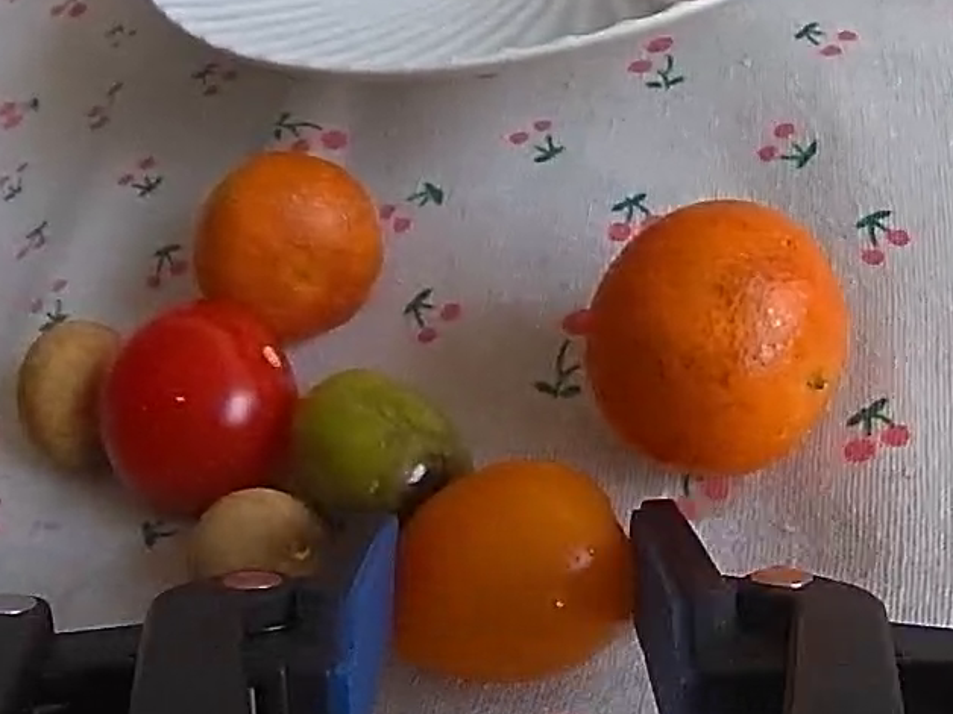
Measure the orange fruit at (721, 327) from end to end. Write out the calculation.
Physical size ≈ 4.2 cm
Edges: (660, 461), (774, 211)
Size in pixels = sqrt((774 - 660)^2 + (461 - 211)^2) = 275 px
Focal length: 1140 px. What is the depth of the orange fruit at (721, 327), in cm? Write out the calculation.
Depth = focal length * physical size / size in pixels = 1140 * 4.2 / 275 = 17.4 cm
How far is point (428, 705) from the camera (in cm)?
16.5
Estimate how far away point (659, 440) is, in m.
0.168
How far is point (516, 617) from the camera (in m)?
0.132
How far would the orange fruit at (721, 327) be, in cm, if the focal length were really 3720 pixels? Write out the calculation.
Depth = focal length * physical size / size in pixels = 3720 * 4.2 / 275 = 56.8 cm
